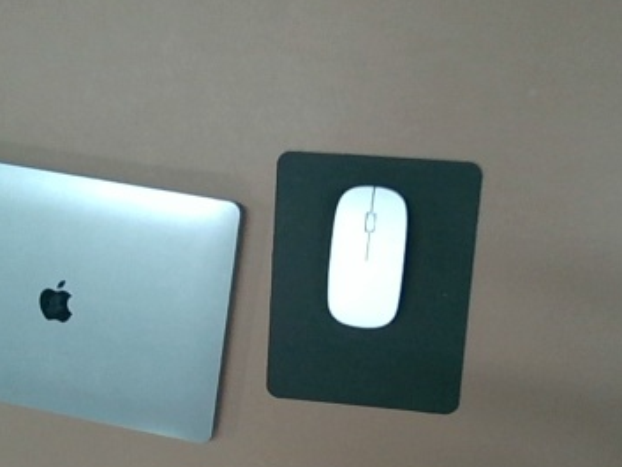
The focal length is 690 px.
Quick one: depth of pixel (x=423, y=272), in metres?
~0.556 m.
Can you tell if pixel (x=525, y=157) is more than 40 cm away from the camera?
Yes.
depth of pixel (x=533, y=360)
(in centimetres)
~55.0 cm.
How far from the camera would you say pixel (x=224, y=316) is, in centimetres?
~57.2 cm.
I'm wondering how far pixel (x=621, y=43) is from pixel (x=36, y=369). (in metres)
~0.551 m.
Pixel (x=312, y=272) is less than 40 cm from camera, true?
No.
